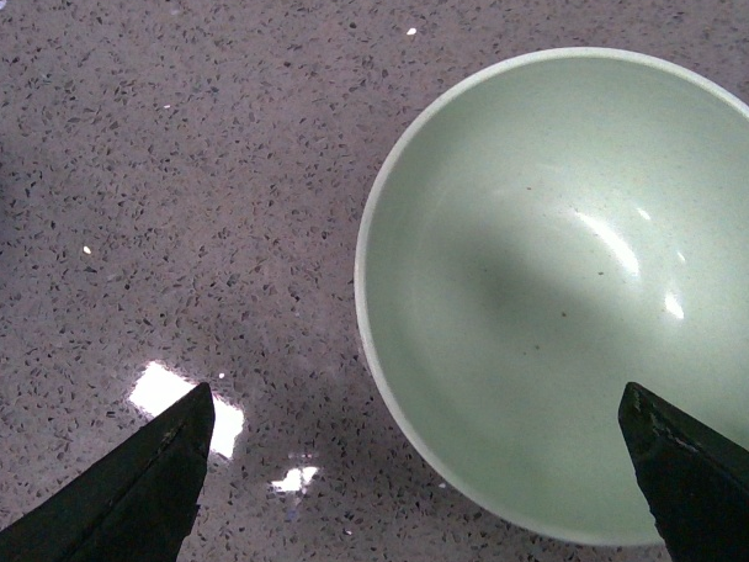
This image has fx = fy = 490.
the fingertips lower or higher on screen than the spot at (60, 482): Higher.
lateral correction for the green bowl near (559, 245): Right.
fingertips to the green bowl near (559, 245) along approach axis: 0.09 m.
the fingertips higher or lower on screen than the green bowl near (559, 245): Lower.
